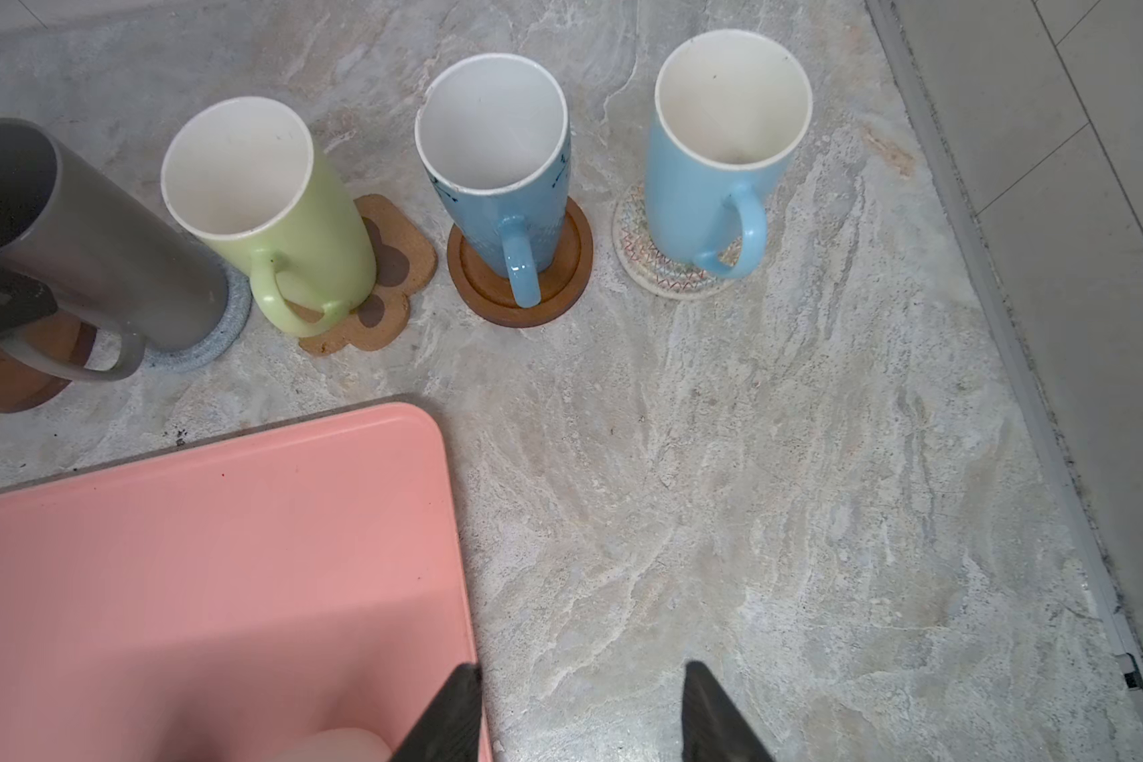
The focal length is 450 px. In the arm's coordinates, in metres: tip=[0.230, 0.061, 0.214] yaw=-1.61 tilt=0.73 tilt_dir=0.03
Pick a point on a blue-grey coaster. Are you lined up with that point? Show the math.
Blue-grey coaster: pixel (228, 326)
Spot straight below the gripper: (586, 601)
Offset right in the picture ≈ -0.263 m
Offset up in the picture ≈ 0.185 m
Picture right, in the arm's axes = (cos(yaw), sin(yaw)) = (cos(-1.61), sin(-1.61)) = (-0.039, -0.999)
Picture up, in the arm's axes = (-sin(yaw), cos(yaw)) = (0.999, -0.039)
Move = offset right × picture right + offset up × picture up = -0.263 × (-0.039, -0.999) + 0.185 × (0.999, -0.039) = (0.195, 0.256) m
Target = tip + move = (0.230, 0.061) + (0.195, 0.256) = (0.425, 0.317) m
Distance to move = √(0.195² + 0.256²) = 0.322 m
Lined up (within 0.02 m)? 0.322 ≥ 0.02, so no
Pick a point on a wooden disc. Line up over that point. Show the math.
Wooden disc: pixel (563, 279)
Spot straight below the gripper: (586, 601)
Offset right in the picture ≈ -0.013 m
Offset up in the picture ≈ 0.211 m
Picture right, in the arm's axes = (cos(yaw), sin(yaw)) = (cos(-1.61), sin(-1.61)) = (-0.039, -0.999)
Picture up, in the arm's axes = (-sin(yaw), cos(yaw)) = (0.999, -0.039)
Move = offset right × picture right + offset up × picture up = -0.013 × (-0.039, -0.999) + 0.211 × (0.999, -0.039) = (0.211, 0.005) m
Target = tip + move = (0.230, 0.061) + (0.211, 0.005) = (0.441, 0.066) m
Distance to move = √(0.211² + 0.005²) = 0.211 m
Lined up before the move (within 0.02 m)? 0.211 ≥ 0.02, so no
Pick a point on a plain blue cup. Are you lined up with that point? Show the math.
Plain blue cup: pixel (718, 138)
Spot straight below the gripper: (586, 601)
Offset right in the picture ≈ 0.092 m
Offset up in the picture ≈ 0.271 m
Picture right, in the arm's axes = (cos(yaw), sin(yaw)) = (cos(-1.61), sin(-1.61)) = (-0.039, -0.999)
Picture up, in the arm's axes = (-sin(yaw), cos(yaw)) = (0.999, -0.039)
Move = offset right × picture right + offset up × picture up = 0.092 × (-0.039, -0.999) + 0.271 × (0.999, -0.039) = (0.267, -0.102) m
Target = tip + move = (0.230, 0.061) + (0.267, -0.102) = (0.497, -0.041) m
Distance to move = √(0.267² + (-0.102)²) = 0.286 m
Lined up (within 0.02 m)? 0.286 ≥ 0.02, so no
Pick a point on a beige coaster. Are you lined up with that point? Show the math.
Beige coaster: pixel (637, 257)
Spot straight below the gripper: (586, 601)
Offset right in the picture ≈ 0.042 m
Offset up in the picture ≈ 0.228 m
Picture right, in the arm's axes = (cos(yaw), sin(yaw)) = (cos(-1.61), sin(-1.61)) = (-0.039, -0.999)
Picture up, in the arm's axes = (-sin(yaw), cos(yaw)) = (0.999, -0.039)
Move = offset right × picture right + offset up × picture up = 0.042 × (-0.039, -0.999) + 0.228 × (0.999, -0.039) = (0.226, -0.051) m
Target = tip + move = (0.230, 0.061) + (0.226, -0.051) = (0.456, 0.010) m
Distance to move = √(0.226² + (-0.051)²) = 0.232 m
Lined up (within 0.02 m)? 0.232 ≥ 0.02, so no
